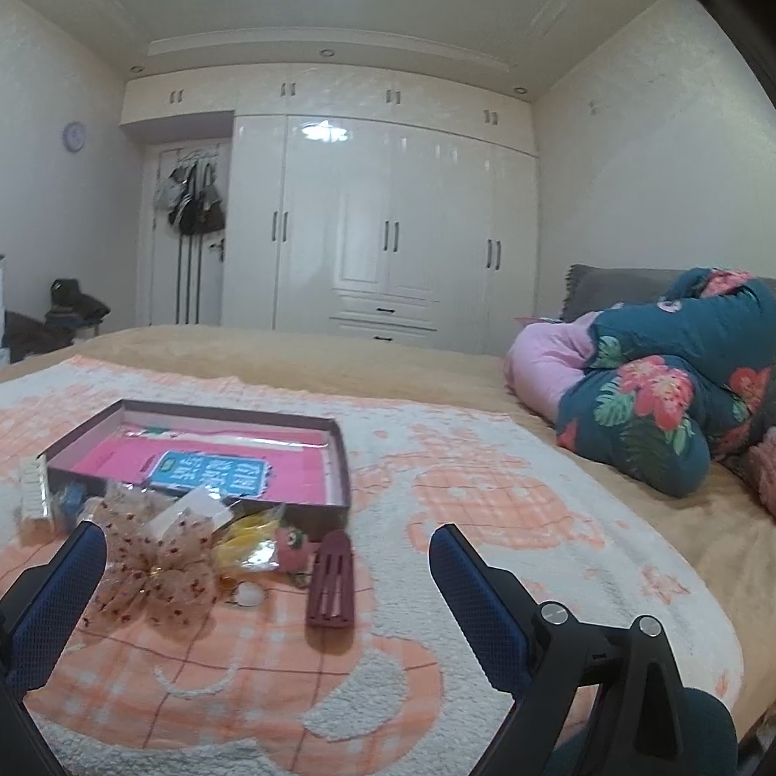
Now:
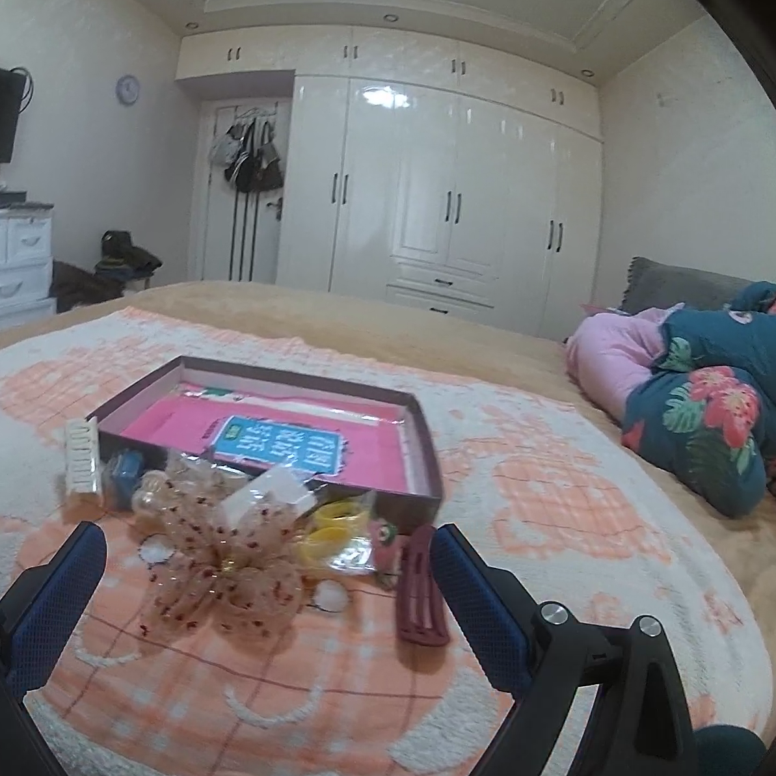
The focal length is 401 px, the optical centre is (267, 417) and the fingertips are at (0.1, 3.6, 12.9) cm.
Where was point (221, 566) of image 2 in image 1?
[150, 571]
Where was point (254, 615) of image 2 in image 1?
[174, 605]
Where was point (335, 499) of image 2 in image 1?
[251, 513]
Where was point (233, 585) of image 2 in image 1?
[159, 585]
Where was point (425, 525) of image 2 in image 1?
[336, 532]
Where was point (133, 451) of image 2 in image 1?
[77, 483]
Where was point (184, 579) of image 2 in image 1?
[118, 580]
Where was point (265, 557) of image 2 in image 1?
[185, 560]
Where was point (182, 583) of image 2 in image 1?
[116, 584]
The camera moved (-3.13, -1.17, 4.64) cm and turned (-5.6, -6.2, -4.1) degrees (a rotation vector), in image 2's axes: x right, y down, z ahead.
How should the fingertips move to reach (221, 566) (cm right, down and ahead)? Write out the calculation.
Same point in image 1: (150, 571)
Lens distortion: too large to triangulate
Depth ≈ 21.5 cm
Right of the camera ≈ -2.6 cm
Down from the camera ≈ 8.5 cm
Offset = (right, down, depth) - fingertips = (-2.6, 8.5, 21.5) - (0.1, 3.6, 12.9) = (-2.7, 4.9, 8.6) cm
Between the fingers? no
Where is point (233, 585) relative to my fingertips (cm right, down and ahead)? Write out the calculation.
Same point in image 1: (159, 585)
Lens distortion: too large to triangulate
Depth ≈ 20.0 cm
Right of the camera ≈ -1.8 cm
Down from the camera ≈ 9.0 cm
Offset = (right, down, depth) - fingertips = (-1.8, 9.0, 20.0) - (0.1, 3.6, 12.9) = (-1.9, 5.4, 7.1) cm
Between the fingers? no
